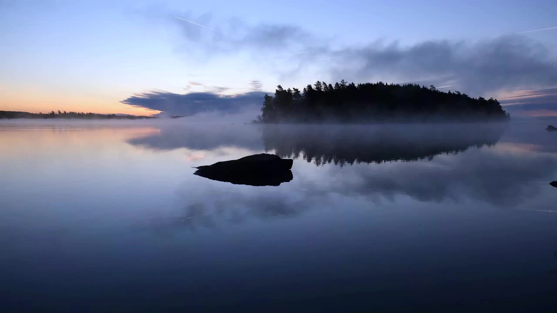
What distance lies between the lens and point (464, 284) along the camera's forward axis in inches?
327

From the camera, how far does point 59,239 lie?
11.8m

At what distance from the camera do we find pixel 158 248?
1090cm

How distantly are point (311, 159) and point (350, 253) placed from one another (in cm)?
2565

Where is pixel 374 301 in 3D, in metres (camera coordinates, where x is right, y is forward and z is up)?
(2.22, 7.67, -3.36)

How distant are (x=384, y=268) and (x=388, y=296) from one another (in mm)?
1554

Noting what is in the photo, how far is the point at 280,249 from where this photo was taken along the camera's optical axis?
10773 millimetres

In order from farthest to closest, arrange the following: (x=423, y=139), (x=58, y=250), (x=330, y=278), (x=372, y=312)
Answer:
(x=423, y=139) → (x=58, y=250) → (x=330, y=278) → (x=372, y=312)

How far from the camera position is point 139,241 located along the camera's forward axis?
11594mm

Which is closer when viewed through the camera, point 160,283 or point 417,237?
point 160,283

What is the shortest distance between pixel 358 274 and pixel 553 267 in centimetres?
548

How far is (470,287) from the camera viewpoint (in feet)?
26.9

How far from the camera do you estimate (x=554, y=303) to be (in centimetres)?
748

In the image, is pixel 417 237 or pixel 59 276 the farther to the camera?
pixel 417 237

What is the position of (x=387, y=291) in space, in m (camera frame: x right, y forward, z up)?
(2.66, 8.12, -3.29)

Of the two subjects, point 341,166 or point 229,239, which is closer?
point 229,239

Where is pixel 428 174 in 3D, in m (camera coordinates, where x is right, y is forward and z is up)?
(11.48, 25.36, -1.38)

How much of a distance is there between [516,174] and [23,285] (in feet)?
96.8

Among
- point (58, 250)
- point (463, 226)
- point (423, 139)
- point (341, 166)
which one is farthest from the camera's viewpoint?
point (423, 139)

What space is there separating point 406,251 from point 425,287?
7.61 feet

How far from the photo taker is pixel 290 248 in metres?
10.9

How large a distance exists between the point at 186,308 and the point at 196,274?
5.37 feet

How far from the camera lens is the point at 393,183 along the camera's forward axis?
861 inches
